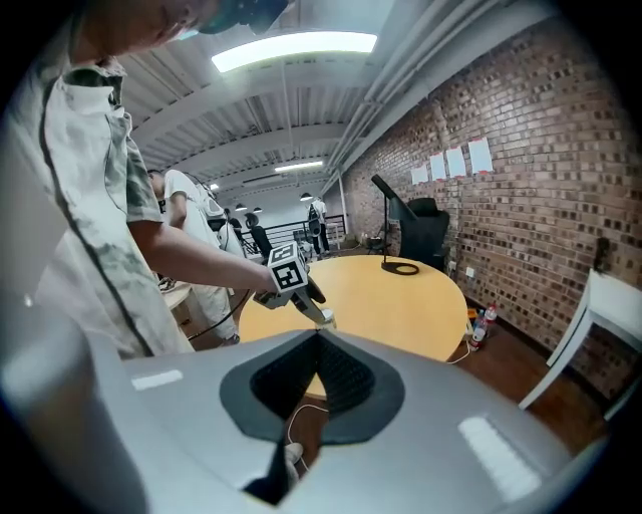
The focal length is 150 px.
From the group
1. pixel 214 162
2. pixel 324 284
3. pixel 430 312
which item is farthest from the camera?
pixel 214 162

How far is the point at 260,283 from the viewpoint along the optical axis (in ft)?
0.997

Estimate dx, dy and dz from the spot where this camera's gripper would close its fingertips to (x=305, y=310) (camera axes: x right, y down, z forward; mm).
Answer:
(-30, 68, 218)

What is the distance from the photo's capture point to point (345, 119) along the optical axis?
93.08 inches

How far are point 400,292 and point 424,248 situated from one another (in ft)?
3.217

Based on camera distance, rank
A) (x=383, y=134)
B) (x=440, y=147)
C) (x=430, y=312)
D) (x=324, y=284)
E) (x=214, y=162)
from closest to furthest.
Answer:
1. (x=430, y=312)
2. (x=324, y=284)
3. (x=440, y=147)
4. (x=383, y=134)
5. (x=214, y=162)

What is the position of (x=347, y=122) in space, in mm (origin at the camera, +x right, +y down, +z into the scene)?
(511, -2669, 2456)

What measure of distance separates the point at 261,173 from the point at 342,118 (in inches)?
108.16

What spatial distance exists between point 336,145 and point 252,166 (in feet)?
7.960

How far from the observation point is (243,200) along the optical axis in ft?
14.762

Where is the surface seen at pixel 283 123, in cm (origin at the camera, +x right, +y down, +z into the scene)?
(-71.8, -245.4, 225.7)

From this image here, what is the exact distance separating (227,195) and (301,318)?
5356 mm

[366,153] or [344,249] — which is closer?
[366,153]

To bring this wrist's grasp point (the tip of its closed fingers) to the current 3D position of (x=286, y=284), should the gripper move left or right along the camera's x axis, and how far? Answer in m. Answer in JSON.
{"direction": "left", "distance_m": 0.064}

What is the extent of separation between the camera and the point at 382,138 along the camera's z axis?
6.752ft

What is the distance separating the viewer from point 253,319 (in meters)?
0.533

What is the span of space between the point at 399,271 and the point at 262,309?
2.224 feet

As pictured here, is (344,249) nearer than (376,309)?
No

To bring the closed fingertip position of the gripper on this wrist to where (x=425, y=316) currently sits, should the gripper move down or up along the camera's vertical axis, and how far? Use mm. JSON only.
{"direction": "down", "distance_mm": 139}

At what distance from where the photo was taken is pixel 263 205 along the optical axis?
4.638 metres

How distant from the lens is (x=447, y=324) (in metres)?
0.347

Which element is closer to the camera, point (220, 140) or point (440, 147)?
point (440, 147)

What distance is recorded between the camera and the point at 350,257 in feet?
3.660

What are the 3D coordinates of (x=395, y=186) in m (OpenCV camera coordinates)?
(1.164, -1.104, 2.145)

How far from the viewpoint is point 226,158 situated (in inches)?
95.22

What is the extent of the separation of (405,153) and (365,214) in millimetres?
1812

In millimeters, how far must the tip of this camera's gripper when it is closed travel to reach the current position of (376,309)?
459
